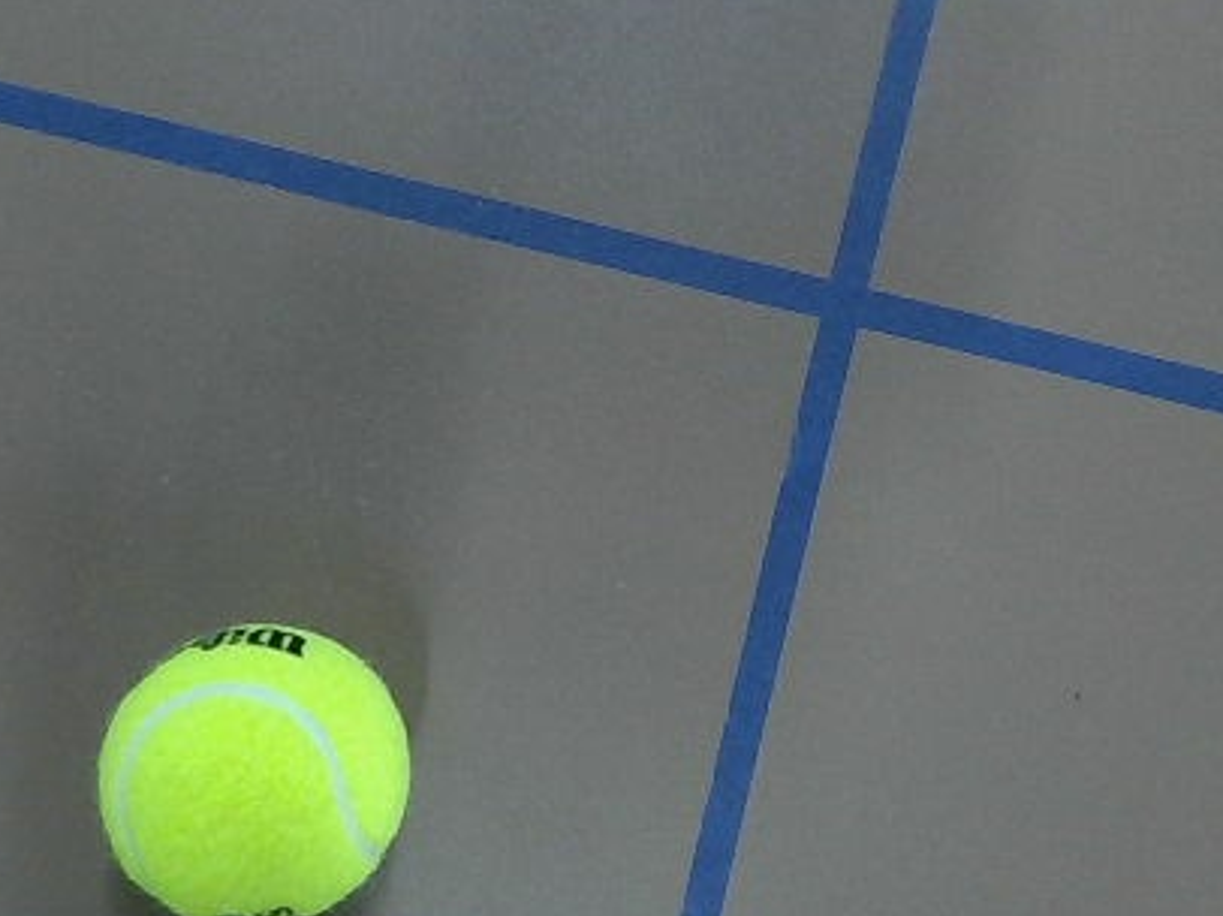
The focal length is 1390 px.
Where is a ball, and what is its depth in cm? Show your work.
Pixel: (251, 763)
Endpoints: (100, 777), (408, 777)
Apparent size = 408 - 100 = 308 px
True size: about 6.6 cm
Distance = focal length * true size / apparent size = 1390 * 6.6 / 308 = 29.8 cm
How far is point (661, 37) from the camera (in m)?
0.356
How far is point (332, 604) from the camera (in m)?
0.355
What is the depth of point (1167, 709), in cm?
36.1
